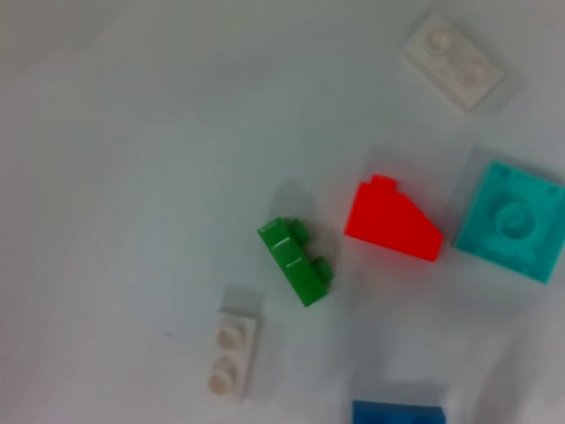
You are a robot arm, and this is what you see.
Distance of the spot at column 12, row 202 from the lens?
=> 21 cm
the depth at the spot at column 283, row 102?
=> 20 cm
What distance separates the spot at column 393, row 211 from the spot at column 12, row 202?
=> 15 cm
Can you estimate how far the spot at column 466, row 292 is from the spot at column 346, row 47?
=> 10 cm
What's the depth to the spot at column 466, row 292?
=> 19 cm
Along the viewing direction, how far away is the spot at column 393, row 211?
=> 19 cm
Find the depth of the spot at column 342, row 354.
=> 20 cm
